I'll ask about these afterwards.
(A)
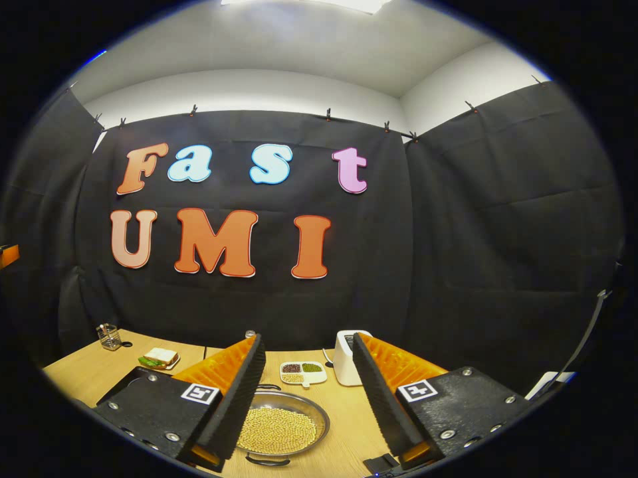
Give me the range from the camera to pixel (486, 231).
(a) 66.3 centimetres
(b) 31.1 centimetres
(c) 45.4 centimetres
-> (a) 66.3 centimetres
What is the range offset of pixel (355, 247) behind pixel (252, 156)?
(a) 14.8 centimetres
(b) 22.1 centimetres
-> (a) 14.8 centimetres
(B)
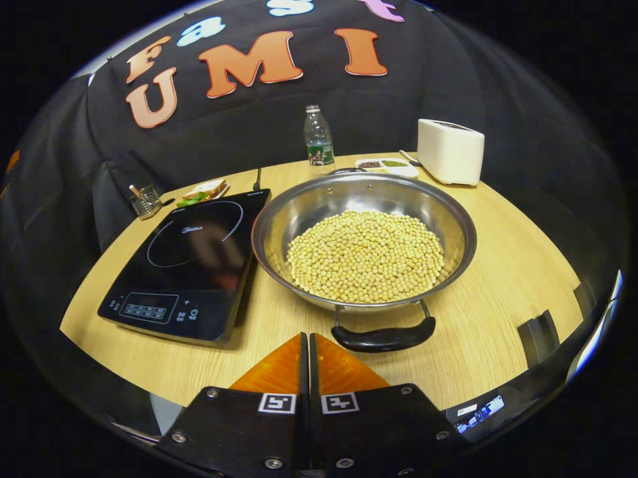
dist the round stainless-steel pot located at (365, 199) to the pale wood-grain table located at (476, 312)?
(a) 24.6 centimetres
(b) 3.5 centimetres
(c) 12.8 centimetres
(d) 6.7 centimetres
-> (a) 24.6 centimetres
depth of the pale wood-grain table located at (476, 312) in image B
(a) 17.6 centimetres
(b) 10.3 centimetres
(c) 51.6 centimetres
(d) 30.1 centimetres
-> (a) 17.6 centimetres
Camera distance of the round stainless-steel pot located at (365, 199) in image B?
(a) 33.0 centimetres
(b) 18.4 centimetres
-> (a) 33.0 centimetres
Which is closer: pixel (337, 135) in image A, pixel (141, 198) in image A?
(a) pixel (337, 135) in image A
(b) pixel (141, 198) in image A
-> (b) pixel (141, 198) in image A
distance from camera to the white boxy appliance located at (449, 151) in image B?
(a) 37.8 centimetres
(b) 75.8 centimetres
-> (a) 37.8 centimetres
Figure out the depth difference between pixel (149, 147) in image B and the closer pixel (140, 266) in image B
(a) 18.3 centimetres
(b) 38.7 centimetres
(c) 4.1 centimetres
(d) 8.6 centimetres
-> (b) 38.7 centimetres
